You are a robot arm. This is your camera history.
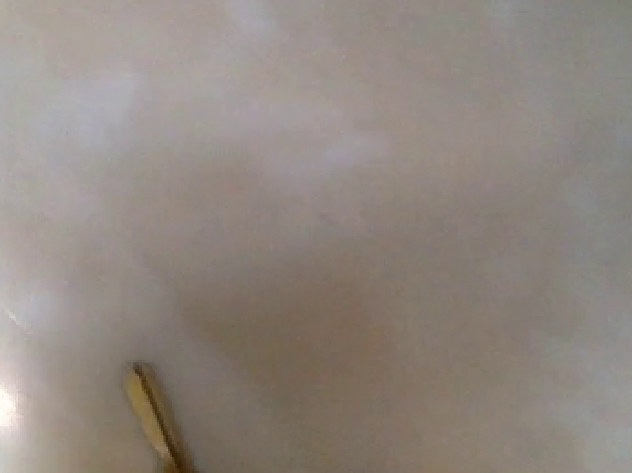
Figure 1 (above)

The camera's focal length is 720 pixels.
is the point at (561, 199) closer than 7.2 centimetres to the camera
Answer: no
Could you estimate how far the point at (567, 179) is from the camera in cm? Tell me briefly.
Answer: Around 9.8 centimetres.
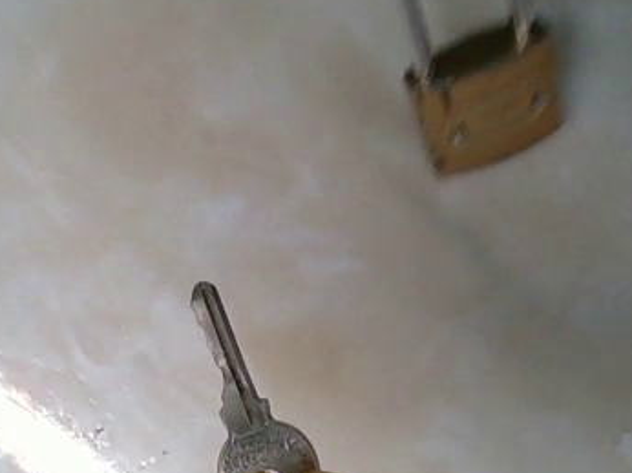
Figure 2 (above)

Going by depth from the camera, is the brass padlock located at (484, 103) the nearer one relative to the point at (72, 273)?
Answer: yes
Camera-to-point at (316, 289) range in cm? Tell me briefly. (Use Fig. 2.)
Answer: 16.9 centimetres or so.
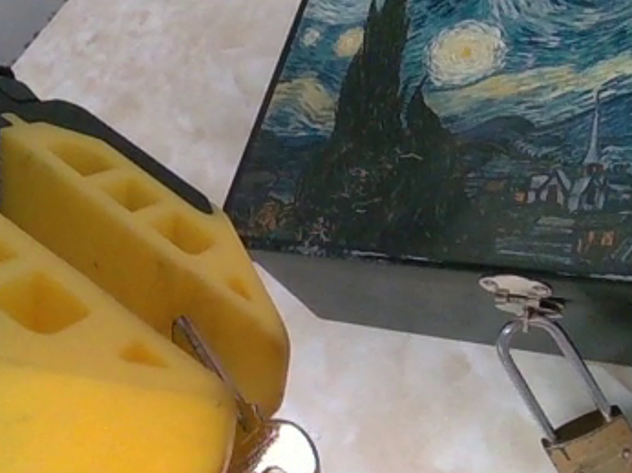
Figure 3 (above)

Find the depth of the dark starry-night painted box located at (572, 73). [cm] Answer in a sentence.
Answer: The depth is 25.5 centimetres.
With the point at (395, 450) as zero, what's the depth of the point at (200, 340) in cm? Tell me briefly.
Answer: -19.5 centimetres.
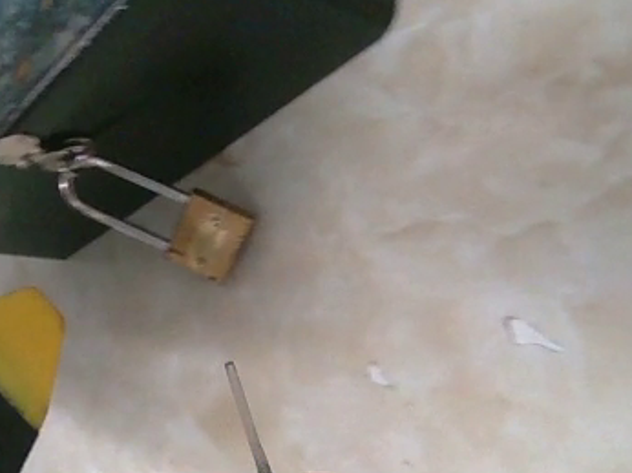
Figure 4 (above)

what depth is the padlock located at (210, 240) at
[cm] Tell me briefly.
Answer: 26.6 centimetres.
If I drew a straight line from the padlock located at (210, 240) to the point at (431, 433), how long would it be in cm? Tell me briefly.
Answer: Roughly 10.7 centimetres.
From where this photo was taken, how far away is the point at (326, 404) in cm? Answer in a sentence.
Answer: The point at (326, 404) sits about 24.2 centimetres away.
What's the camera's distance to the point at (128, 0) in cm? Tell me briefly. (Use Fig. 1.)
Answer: Estimated at 8.6 centimetres.
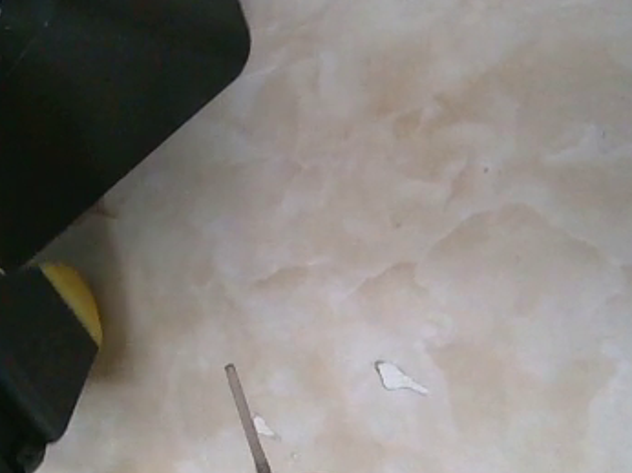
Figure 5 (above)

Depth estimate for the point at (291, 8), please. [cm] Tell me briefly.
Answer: 22.1 centimetres, roughly.
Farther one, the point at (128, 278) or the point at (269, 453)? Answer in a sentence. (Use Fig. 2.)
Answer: The farther one is the point at (128, 278).
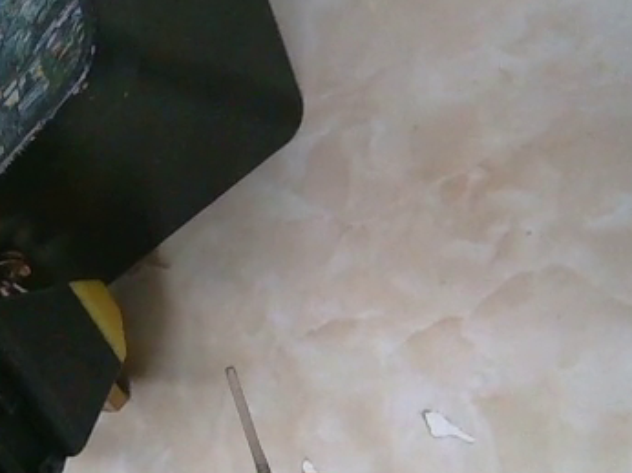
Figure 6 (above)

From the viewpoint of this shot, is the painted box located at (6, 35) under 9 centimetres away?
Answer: no
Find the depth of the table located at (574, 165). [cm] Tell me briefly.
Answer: 18.5 centimetres.
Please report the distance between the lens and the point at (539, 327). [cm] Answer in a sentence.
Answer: I'd estimate 18.7 centimetres.
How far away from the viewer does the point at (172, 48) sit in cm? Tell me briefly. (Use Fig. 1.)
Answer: Roughly 8.8 centimetres.
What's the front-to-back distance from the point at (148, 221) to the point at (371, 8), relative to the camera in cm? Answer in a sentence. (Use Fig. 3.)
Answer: Depth difference is 19.5 centimetres.
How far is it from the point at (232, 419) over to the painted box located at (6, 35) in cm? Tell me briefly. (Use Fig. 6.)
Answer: 15.0 centimetres or so.
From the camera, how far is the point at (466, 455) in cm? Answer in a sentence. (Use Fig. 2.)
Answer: I'd say 16.7 centimetres.
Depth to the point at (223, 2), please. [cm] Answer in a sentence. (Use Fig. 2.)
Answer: That's 17.1 centimetres.
